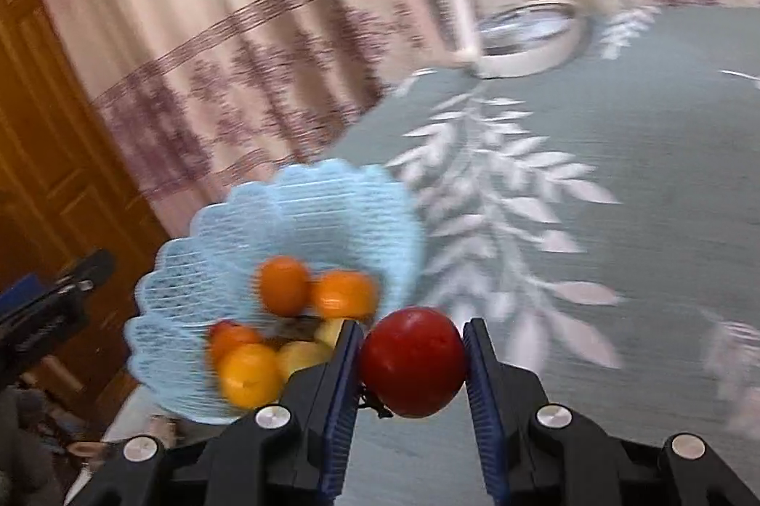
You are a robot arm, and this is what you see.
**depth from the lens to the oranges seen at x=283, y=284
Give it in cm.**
26.4cm

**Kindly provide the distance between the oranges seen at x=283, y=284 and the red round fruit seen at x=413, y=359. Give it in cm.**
17.8cm

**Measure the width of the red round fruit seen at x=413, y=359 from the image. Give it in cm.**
2.7cm

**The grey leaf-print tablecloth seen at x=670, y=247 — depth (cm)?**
23.0cm

